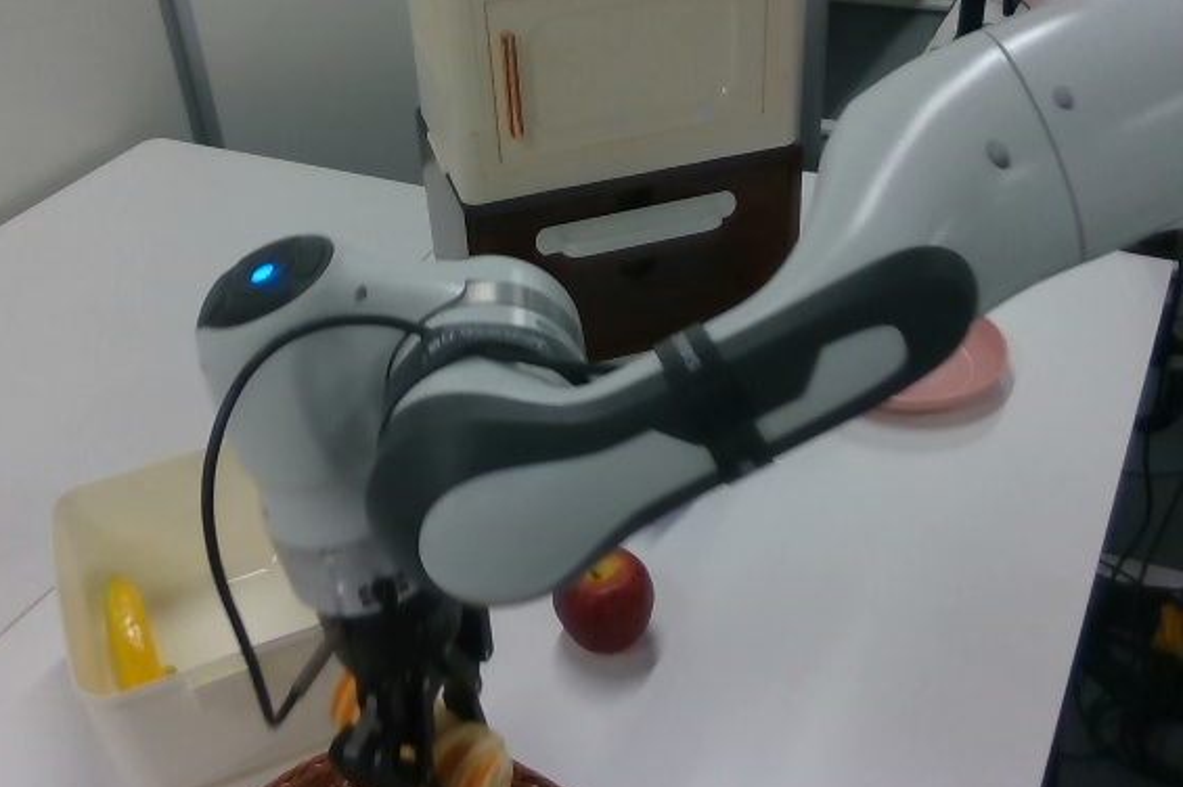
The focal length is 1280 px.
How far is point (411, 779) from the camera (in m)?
0.705
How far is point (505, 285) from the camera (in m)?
0.592
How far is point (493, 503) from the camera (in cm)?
49.6
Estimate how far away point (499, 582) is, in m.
0.513
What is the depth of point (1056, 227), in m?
0.517
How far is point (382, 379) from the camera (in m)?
0.593
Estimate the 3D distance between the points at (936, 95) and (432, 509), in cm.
26.7
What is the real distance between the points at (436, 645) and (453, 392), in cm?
21.0
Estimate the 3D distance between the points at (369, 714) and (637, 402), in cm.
28.9
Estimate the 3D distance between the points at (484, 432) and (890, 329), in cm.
16.4
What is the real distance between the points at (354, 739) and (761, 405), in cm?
31.6
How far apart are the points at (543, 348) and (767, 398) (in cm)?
10.5
